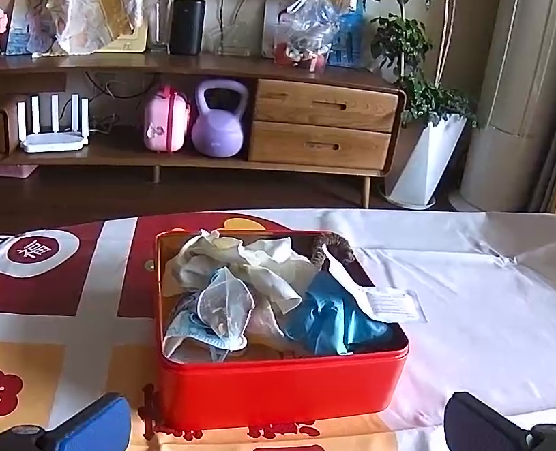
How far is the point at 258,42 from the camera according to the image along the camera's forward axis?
6.047 ft

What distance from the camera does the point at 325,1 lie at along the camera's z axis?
162.5 cm

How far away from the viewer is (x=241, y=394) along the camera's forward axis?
32.1 cm

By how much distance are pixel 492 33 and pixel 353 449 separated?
1872 millimetres

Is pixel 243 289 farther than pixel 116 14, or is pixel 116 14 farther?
pixel 116 14

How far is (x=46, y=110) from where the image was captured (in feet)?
5.415

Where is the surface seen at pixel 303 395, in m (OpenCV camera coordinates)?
(0.017, 0.116, 0.335)

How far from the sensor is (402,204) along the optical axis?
6.348 feet

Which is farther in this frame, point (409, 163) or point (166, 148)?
point (409, 163)

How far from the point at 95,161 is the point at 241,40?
2.304 feet

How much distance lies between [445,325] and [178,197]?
1.383 m

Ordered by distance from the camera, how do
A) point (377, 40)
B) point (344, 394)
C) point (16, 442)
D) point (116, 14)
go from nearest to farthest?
point (16, 442) → point (344, 394) → point (116, 14) → point (377, 40)

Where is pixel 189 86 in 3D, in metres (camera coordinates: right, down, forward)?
(-0.299, -0.473, 1.671)

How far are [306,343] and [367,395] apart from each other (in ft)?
0.201

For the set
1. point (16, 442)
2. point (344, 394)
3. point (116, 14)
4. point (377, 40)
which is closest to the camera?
point (16, 442)

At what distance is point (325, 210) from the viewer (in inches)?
26.60

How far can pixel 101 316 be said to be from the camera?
42.7 centimetres

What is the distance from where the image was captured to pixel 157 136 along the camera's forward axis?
163.6 cm

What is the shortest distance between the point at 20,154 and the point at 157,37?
0.637 meters

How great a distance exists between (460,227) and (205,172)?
138.9 cm

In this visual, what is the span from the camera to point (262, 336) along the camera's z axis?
35.6cm

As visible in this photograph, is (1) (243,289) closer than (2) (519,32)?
Yes

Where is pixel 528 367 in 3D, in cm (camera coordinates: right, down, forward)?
(23.9, 13.1, 43.0)
